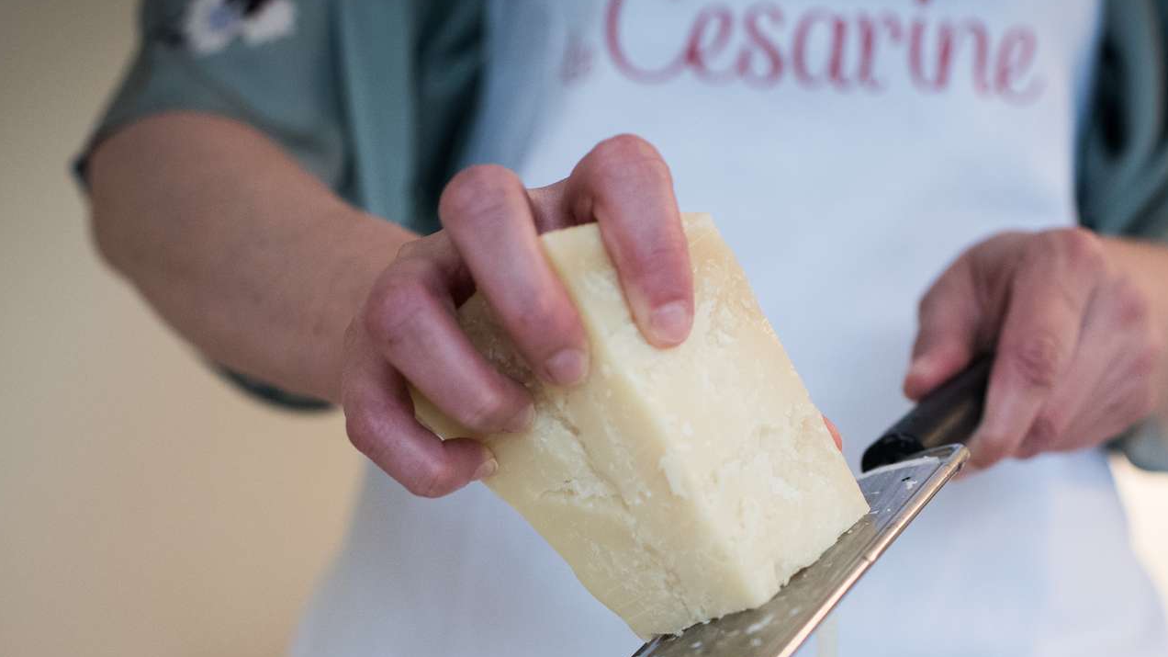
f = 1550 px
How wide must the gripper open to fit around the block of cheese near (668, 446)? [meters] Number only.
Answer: 0.096
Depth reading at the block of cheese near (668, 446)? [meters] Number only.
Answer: 0.469
